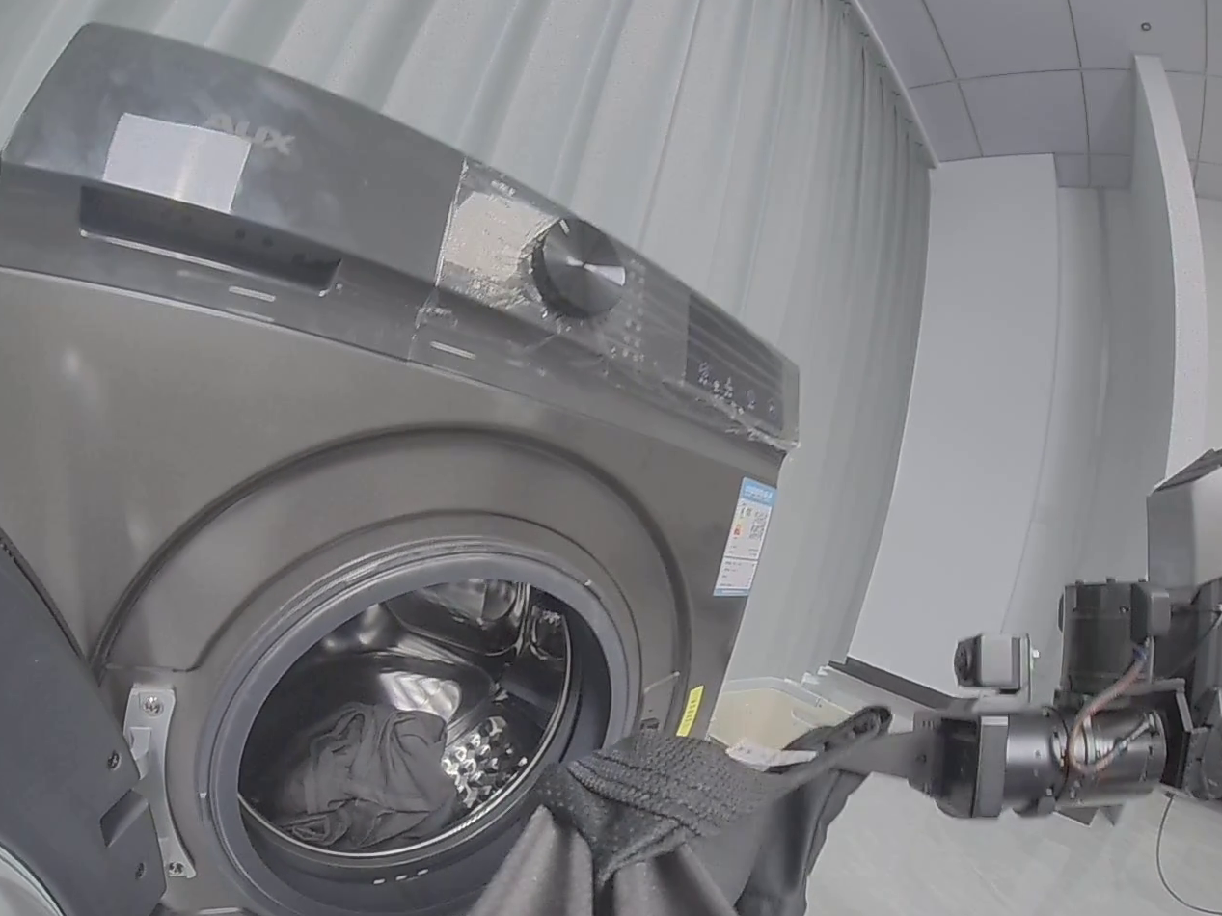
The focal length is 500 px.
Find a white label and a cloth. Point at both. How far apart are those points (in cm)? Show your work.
White label: at (754, 498), depth ≈ 47.2 cm
Cloth: at (368, 785), depth ≈ 44.1 cm
Offset in the image plane ≈ 47.8 cm
Depth offset = 47.2 − 44.1 = 3.1 cm
Distance = √(offset in the image plane² + depth offset²) = √(47.8² + 3.1²) = 47.9 cm
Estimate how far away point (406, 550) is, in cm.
27.4
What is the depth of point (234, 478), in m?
0.205
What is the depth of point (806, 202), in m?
1.378
